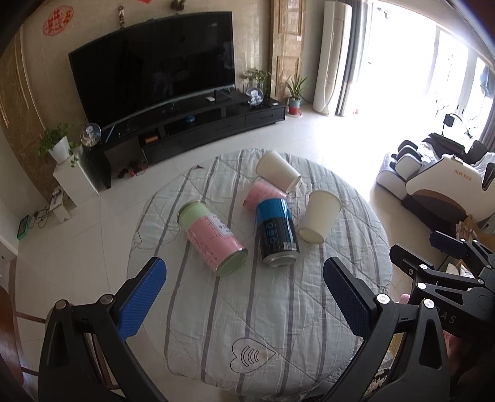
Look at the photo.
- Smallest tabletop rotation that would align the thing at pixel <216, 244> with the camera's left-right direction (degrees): 48
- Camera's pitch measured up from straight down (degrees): 39
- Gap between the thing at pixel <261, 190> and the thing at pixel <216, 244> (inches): 2.8
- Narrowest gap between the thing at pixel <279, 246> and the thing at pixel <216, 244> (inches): 1.0
